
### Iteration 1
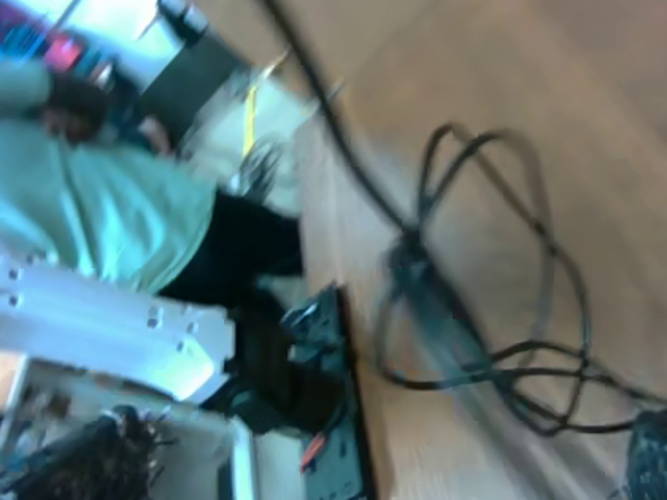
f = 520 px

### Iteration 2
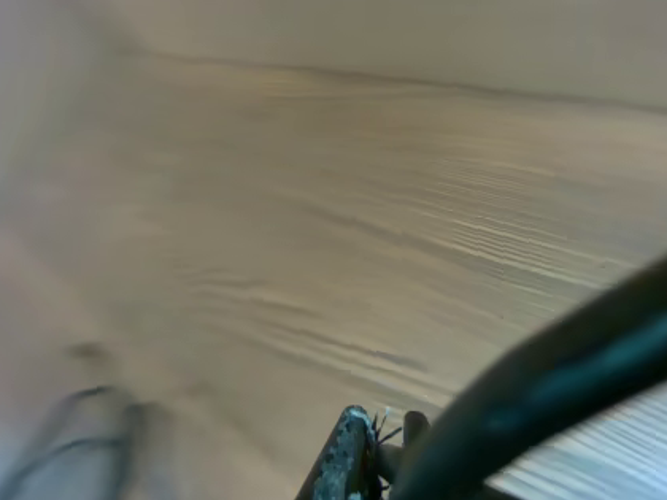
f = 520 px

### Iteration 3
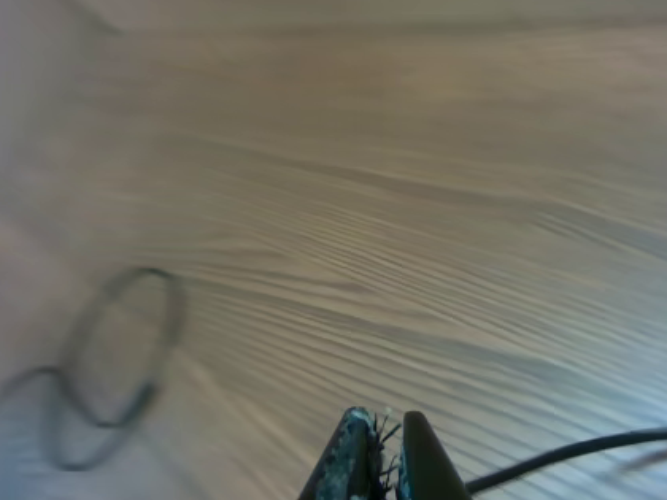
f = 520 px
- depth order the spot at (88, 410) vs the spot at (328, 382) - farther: spot at (88, 410)
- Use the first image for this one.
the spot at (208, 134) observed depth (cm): 416.1
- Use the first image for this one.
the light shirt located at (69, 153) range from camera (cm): 107.9
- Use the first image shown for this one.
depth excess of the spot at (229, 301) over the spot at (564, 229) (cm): 90.6
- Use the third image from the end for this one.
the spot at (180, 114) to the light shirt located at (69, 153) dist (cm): 334.6
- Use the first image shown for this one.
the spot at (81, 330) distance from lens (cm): 37.1
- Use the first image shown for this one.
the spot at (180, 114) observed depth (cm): 423.7
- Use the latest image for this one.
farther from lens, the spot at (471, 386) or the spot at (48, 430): spot at (48, 430)
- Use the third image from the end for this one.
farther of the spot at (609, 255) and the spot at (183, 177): spot at (183, 177)
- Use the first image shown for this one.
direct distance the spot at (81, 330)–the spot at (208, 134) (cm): 398.9
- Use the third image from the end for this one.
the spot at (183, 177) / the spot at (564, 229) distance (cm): 97.4
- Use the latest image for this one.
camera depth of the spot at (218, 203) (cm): 55.8
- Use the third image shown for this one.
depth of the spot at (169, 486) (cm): 43.5
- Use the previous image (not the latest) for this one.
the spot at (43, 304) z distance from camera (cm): 70.3
